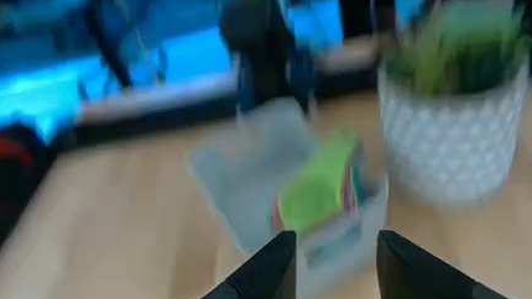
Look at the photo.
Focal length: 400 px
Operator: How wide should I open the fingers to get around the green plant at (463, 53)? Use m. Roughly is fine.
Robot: 0.08 m
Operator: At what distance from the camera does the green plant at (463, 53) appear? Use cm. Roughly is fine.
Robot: 33 cm
